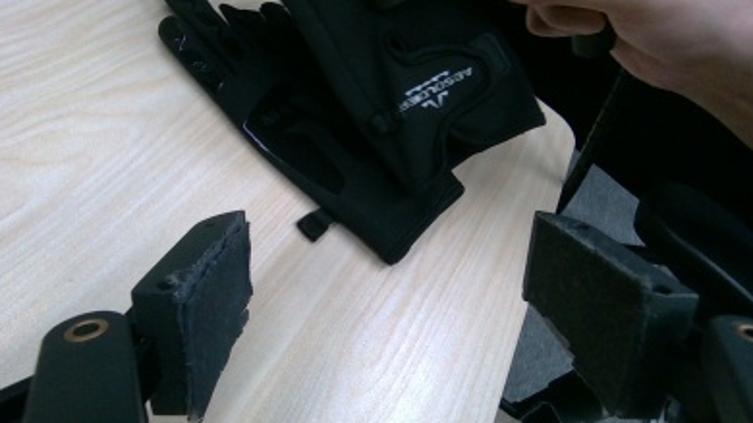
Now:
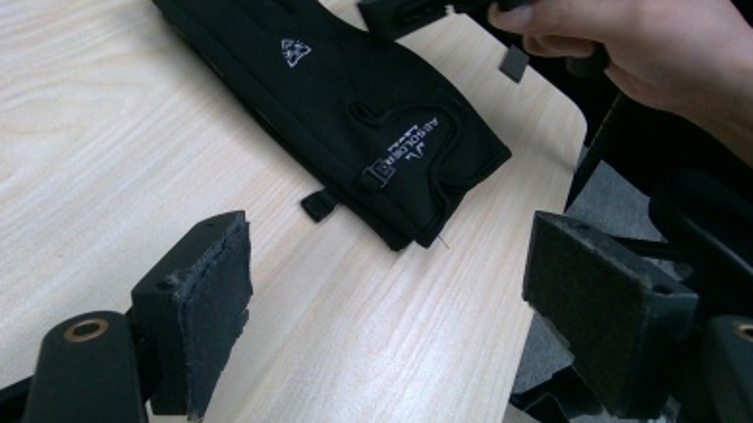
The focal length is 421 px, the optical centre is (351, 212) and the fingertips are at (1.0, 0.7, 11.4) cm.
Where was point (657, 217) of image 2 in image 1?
[641, 229]
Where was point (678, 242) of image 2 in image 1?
[662, 253]
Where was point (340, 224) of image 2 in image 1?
[334, 242]
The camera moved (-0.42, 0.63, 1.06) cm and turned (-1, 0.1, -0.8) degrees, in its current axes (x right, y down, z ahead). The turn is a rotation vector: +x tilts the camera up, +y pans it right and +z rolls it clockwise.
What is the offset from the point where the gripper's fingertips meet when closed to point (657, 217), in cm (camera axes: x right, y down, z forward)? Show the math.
Match in image 1: (641, 229)
Lens distortion: small
Without the rotation = (641, 229) rotated by (1, -0.1, 0.8) degrees = (640, 226)
Parallax in x = 640 - 657 = -17 px
Pixels from centre = 640 - 351 = 289 px
Depth = (focal length × move right - pixels from centre × move ahead) / parallax = (421 × (-0.42) - 289 × 1.06) / (-17) = (-176.82 - 306.34) / (-17) = -483.16 / (-17) = 28.4 cm
Right of the camera ≈ 20.9 cm
Down from the camera ≈ 0.3 cm
From the fingertips = (right, down, depth) - fingertips = (20.9, 0.3, 28.4) - (1.0, 0.7, 11.4) = (19.9, -0.4, 17.0) cm
Between the fingers? no
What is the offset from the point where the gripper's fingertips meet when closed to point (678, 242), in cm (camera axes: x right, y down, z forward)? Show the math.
Match in image 1: (662, 253)
Lens distortion: small, but the shift is too small to rely on once the turn is undone
Depth ≈ 27.4 cm
Right of the camera ≈ 21.5 cm
Down from the camera ≈ 2.0 cm
From the fingertips = (right, down, depth) - fingertips = (21.5, 2.0, 27.4) - (1.0, 0.7, 11.4) = (20.5, 1.3, 16.0) cm
Between the fingers? no
